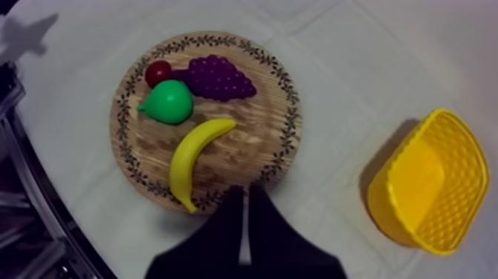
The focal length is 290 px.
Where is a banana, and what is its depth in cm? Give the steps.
Pixel: (215, 127)
Endpoints: (177, 198), (214, 119)
Size in pixels = √((214 − 177)² + (198 − 119)²) = 87 px
Physical size ≈ 12.4 cm
Depth = focal length × physical size / size in pixels = 290 × 12.4 / 87 = 41.3 cm
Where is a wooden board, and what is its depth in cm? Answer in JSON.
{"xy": [247, 157], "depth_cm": 43.2}
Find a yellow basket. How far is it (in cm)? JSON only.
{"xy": [427, 187], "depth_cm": 46.3}
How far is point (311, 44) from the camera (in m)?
0.502
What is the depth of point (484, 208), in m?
0.472
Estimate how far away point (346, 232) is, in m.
0.425
